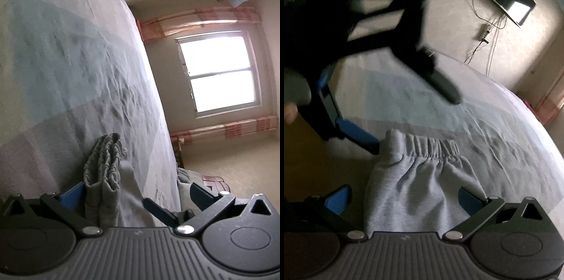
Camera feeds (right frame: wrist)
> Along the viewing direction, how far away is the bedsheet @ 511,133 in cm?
That's 50.6 centimetres.
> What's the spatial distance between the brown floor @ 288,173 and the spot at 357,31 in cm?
66.1 centimetres or so.
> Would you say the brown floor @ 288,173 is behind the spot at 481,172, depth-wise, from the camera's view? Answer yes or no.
no
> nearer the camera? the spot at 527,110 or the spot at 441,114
Should be the spot at 441,114.
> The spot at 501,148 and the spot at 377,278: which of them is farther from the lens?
I think the spot at 501,148.
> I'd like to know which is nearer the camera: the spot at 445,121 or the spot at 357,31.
That's the spot at 445,121.
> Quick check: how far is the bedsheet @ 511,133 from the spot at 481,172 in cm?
It's about 30.5 centimetres.
